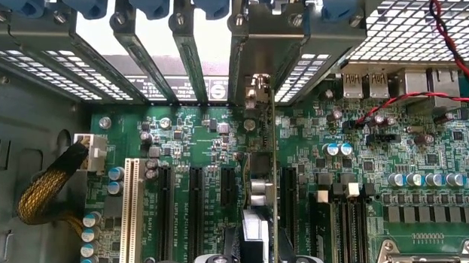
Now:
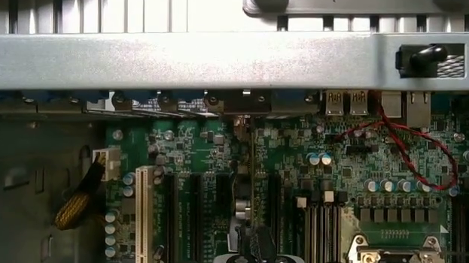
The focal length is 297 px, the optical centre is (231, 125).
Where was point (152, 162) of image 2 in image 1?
[144, 155]
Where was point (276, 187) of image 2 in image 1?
[291, 181]
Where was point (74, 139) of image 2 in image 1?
[52, 118]
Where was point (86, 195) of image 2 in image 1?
[63, 173]
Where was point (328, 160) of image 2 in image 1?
[348, 149]
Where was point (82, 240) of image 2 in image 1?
[51, 248]
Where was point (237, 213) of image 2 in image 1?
[254, 198]
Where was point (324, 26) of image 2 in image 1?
hidden
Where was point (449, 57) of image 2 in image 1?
out of view
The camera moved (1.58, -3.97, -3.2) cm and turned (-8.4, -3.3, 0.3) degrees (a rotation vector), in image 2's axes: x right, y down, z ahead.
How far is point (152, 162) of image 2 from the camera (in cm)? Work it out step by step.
Match in image 1: (144, 155)
Lens distortion: small
Corrected for the turn = (144, 155) rotated by (8.4, 3.3, -0.3) degrees = (163, 112)
Shift in y = 112 - 162 = -50 px
Pixels from centre = 112 - 125 = -13 px
Depth = (focal length · move down - pixels from centre · move ahead) / shift = (297 · (-3.97) - (-13) · (-3.2)) / (-50) = (-1179.09 - 41.6) / (-50) = -1220.69 / (-50) = 24.4 cm
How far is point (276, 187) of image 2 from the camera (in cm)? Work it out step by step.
Match in image 1: (291, 181)
Lens distortion: small
Corrected for the turn = (291, 181) rotated by (8.4, 3.3, -0.3) degrees = (308, 137)
Shift in y = 137 - 187 = -50 px
Pixels from centre = 137 - 125 = 12 px
Depth = (focal length · move down - pixels from centre · move ahead) / shift = (297 · (-3.97) - 12 · (-3.2)) / (-50) = (-1179.09 - (-38.4)) / (-50) = -1140.69 / (-50) = 22.8 cm
